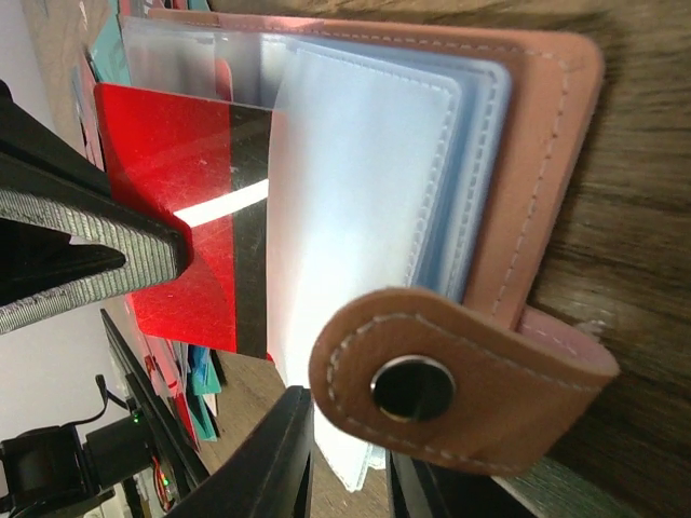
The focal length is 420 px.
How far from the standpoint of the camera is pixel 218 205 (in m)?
0.118

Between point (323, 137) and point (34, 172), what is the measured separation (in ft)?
0.275

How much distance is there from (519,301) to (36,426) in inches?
33.90

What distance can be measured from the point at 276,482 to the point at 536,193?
0.058 metres

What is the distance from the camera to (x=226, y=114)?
10.5 centimetres

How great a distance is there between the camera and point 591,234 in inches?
2.37

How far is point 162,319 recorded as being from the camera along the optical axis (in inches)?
5.65

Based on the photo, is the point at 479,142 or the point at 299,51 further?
the point at 299,51

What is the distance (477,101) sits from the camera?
0.062 m

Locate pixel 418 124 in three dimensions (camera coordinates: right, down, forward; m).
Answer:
(0.012, -0.022, 0.069)

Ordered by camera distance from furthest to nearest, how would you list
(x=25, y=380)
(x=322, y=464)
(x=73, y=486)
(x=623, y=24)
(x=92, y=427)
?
1. (x=25, y=380)
2. (x=92, y=427)
3. (x=73, y=486)
4. (x=322, y=464)
5. (x=623, y=24)

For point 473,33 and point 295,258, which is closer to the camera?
point 473,33

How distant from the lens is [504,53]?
60 mm

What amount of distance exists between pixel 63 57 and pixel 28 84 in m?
0.270

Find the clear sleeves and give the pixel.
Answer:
(367, 194)

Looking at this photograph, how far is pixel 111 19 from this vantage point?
22.2 centimetres

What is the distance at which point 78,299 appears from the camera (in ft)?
0.420

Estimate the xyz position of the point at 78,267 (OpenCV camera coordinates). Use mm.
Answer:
(-83, 3, 131)
